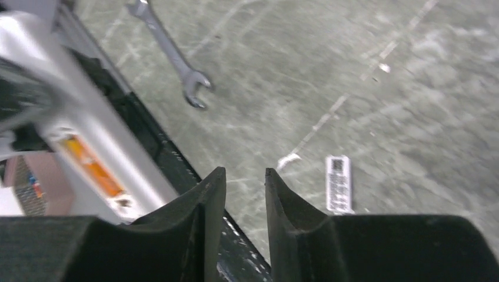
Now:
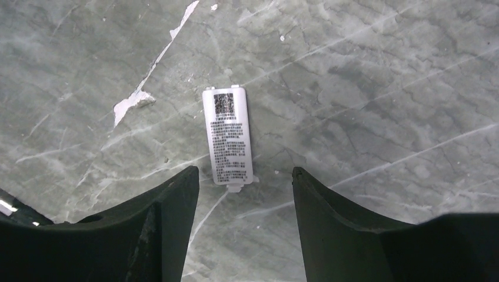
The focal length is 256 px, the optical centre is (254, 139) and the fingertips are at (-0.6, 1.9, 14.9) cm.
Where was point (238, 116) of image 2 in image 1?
[345, 172]
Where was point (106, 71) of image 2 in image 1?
[279, 143]
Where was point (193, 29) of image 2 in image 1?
[325, 126]
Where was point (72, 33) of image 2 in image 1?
[268, 125]
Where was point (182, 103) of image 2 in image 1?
[314, 162]
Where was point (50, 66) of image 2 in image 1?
[254, 138]
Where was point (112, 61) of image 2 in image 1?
[283, 138]
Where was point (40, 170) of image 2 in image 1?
[235, 188]
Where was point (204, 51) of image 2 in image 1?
[329, 137]
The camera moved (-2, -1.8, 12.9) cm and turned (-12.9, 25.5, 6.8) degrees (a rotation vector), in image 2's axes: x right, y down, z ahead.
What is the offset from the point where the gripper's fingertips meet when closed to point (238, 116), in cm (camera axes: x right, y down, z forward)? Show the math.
Same point in image 1: (345, 172)
Lens distortion: small, but the shift is too small to rely on once the turn is undone
Depth ≈ 14.2 cm
Right of the camera = (x - centre x) * depth / focal length = (238 - 254) * 14.2 / 256 = -0.9 cm
Down from the camera = (y - centre y) * depth / focal length = (116 - 139) * 14.2 / 256 = -1.3 cm
Offset = (right, down, depth) - fingertips = (-0.9, -1.3, 14.2) - (-0.6, 1.9, 14.9) = (-0.3, -3.2, -0.7) cm
If I closed now, would that point be between the fingertips? no
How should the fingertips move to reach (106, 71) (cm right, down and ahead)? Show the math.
Same point in image 1: (279, 143)
Lens distortion: small
With the camera's turn undone = (279, 143) rotated by (12.9, -25.5, -6.8) degrees = (157, 86)
Parallax in x = 157 - 106 = 51 px
Pixels from centre = 157 - 254 = -97 px
Depth = (focal length * move right - pixels from centre * move ahead) / parallax = (256 * (-2) - (-97) * 12.9) / 51 = (-512 - (-1251.3)) / 51 = 739.3 / 51 = 14.5 cm
Right of the camera = (x - centre x) * depth / focal length = (106 - 254) * 14.5 / 256 = -8.4 cm
Down from the camera = (y - centre y) * depth / focal length = (71 - 139) * 14.5 / 256 = -3.9 cm
Offset = (right, down, depth) - fingertips = (-8.4, -3.9, 14.5) - (-0.6, 1.9, 14.9) = (-7.8, -5.8, -0.4) cm
If I closed now, would that point be between the fingertips? no
